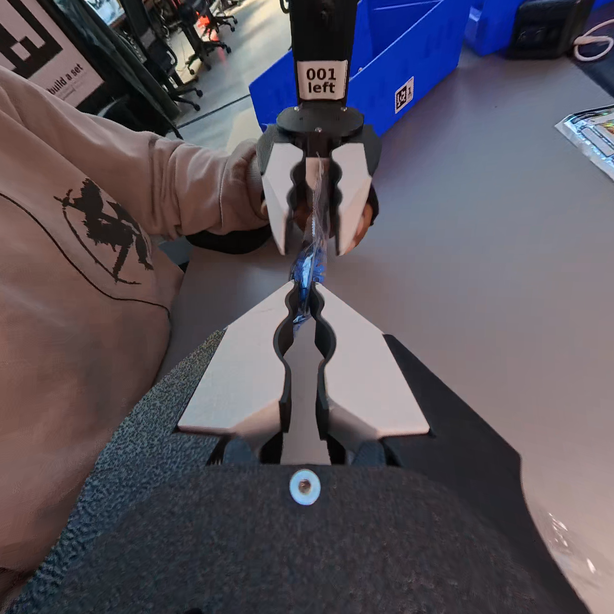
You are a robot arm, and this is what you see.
Estimate, in the real 3D scene, the distance from the bag @ (309, 265) to the sticker sheet @ (594, 139).
(A) 19.3 centimetres
(B) 35.9 centimetres
(C) 10.4 centimetres
(D) 5.6 centimetres
Answer: (B)
Between the bag @ (309, 265) and the surface at (460, 8), which is nearer the lens?
(A) the bag @ (309, 265)
(B) the surface at (460, 8)
Answer: (A)
What distance is the sticker sheet @ (594, 139) from the camera at?
(A) 16.8 centimetres
(B) 10.4 centimetres
(C) 26.9 centimetres
(D) 43.3 centimetres
Answer: (C)
In this image, is the surface at (299, 86) over 10 centimetres away from the camera?
(A) No
(B) Yes
Answer: (B)
Find the depth of the surface at (48, 278).
(A) 16.7 centimetres
(B) 25.9 centimetres
(C) 10.8 centimetres
Answer: (B)
How far is the surface at (6, 181) from where the picture was taken?
(A) 25.3 centimetres
(B) 6.8 centimetres
(C) 13.1 centimetres
Answer: (A)
